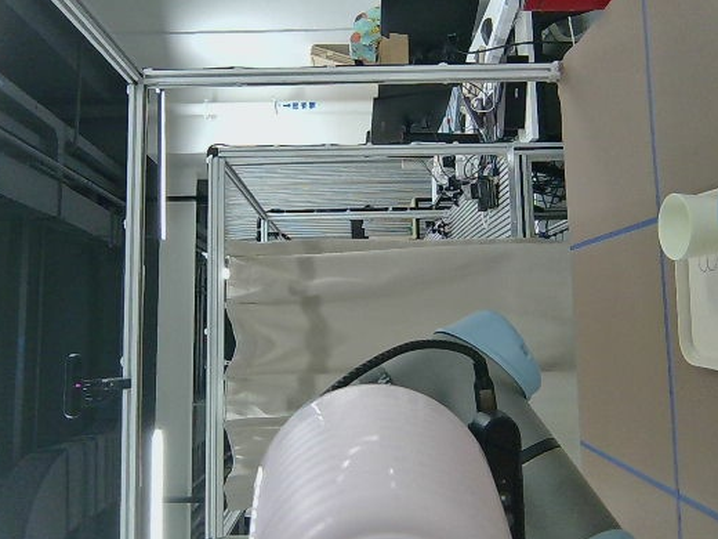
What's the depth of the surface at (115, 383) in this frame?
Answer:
Along the camera's viewing axis, the surface at (115, 383) is 127 centimetres out.
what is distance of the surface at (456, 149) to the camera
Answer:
Measured from the camera, the surface at (456, 149) is 206 centimetres away.
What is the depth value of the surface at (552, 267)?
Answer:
The distance between the camera and the surface at (552, 267) comes out to 189 centimetres.
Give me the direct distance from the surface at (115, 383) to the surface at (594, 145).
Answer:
The surface at (594, 145) lies at a distance from the surface at (115, 383) of about 103 centimetres.
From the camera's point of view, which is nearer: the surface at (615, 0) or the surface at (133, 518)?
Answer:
Of the surface at (615, 0) and the surface at (133, 518), the one in front from the camera's view is the surface at (615, 0).
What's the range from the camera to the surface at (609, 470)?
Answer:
Along the camera's viewing axis, the surface at (609, 470) is 117 centimetres out.
